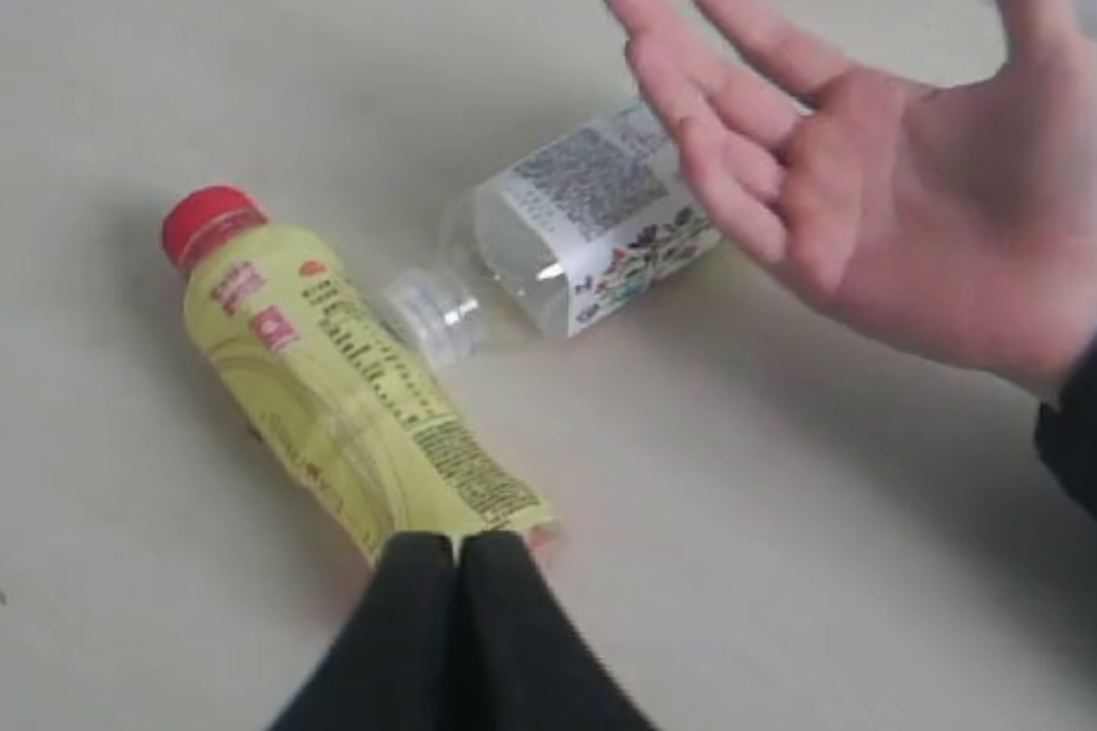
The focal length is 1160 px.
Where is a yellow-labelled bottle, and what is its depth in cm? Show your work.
Location: (350, 402)
Edges: (269, 446), (395, 339)
Span in pixels = sqrt((395 - 269)^2 + (446 - 339)^2) = 165 px
Physical span: about 5.8 cm
Depth = focal length * physical span / span in pixels = 1160 * 5.8 / 165 = 40.8 cm
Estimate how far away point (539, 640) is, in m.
0.093
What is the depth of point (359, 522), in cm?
38.2
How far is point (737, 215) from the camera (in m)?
0.362
